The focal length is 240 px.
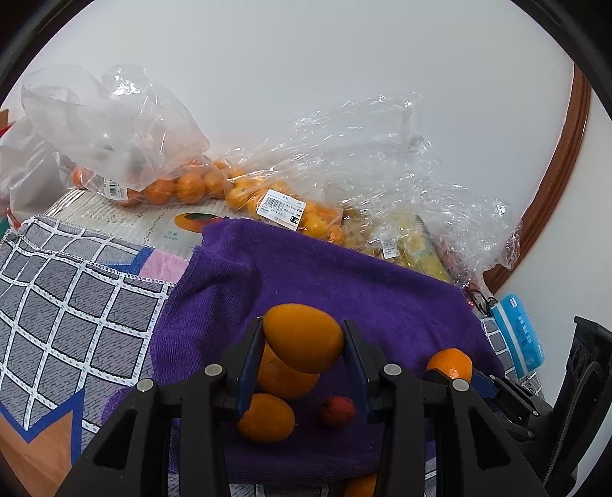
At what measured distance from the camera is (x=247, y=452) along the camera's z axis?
0.305ft

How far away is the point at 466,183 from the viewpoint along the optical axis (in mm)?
375

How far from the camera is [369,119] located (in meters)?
0.25

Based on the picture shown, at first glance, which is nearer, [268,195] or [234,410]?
[234,410]

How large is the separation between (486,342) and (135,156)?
17.29 inches

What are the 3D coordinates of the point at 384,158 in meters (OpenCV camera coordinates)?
(0.122, -0.159, 0.308)

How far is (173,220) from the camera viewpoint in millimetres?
234

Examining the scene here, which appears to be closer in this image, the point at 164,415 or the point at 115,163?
the point at 164,415

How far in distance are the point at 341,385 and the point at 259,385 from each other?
0.228ft

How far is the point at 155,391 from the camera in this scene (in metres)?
0.06

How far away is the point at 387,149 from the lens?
30.3 centimetres

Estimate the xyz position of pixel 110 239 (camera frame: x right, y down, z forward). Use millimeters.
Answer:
(-185, -25, 171)

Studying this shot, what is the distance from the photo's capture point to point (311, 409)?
0.14 m

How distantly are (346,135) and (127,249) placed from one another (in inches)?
11.27

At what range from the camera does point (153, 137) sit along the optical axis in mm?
151

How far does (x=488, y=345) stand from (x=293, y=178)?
1.120ft

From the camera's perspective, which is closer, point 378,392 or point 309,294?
point 378,392

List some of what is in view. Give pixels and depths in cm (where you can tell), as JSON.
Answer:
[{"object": "small red fruit", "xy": [337, 412], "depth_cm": 12.9}, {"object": "purple towel", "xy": [344, 283], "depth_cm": 25.6}, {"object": "grey checked cloth", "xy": [76, 290]}, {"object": "small oval orange fruit", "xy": [266, 419], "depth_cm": 10.6}, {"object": "smooth oval orange fruit", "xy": [303, 336], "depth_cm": 10.1}]
